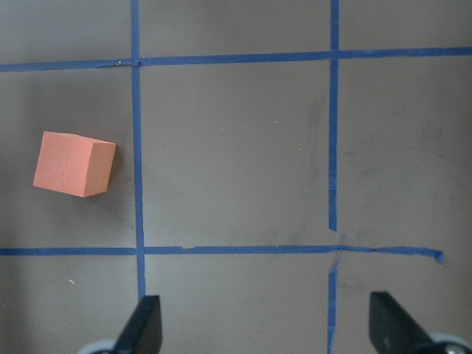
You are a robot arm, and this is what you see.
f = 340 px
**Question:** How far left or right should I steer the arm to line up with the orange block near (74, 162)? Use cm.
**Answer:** My estimate is 19.1 centimetres left.

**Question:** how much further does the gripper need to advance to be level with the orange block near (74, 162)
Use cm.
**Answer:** Approx. 21.8 centimetres.

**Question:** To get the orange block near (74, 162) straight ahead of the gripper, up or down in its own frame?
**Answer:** It's up.

